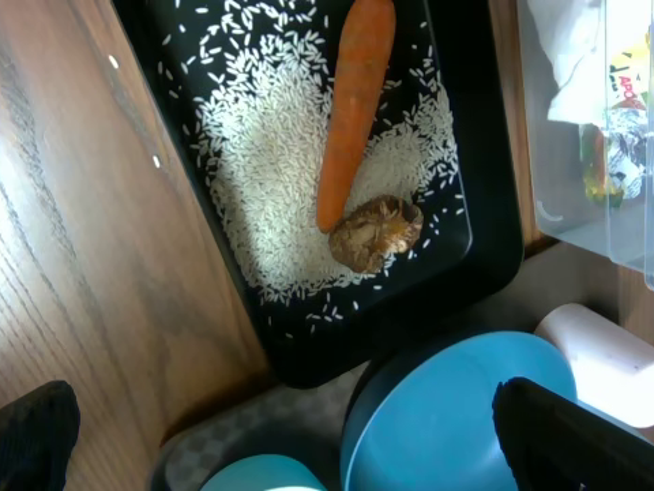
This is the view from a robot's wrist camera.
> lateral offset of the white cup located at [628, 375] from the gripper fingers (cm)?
right: 24.6 cm
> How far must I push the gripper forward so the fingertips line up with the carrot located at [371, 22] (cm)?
approx. 19.2 cm
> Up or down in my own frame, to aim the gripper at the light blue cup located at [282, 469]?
down
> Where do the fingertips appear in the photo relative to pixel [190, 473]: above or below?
above
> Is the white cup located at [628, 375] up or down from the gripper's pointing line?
down
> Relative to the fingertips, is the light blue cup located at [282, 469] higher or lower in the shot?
lower
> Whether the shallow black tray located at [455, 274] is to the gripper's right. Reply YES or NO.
YES
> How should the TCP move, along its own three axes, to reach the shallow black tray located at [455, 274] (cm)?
right: 12.4 cm, down: 9.1 cm, forward: 21.5 cm
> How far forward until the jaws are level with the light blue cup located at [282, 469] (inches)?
approx. 5.3 in
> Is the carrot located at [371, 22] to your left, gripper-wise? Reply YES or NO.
NO
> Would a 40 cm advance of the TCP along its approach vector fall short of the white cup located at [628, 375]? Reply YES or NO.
NO
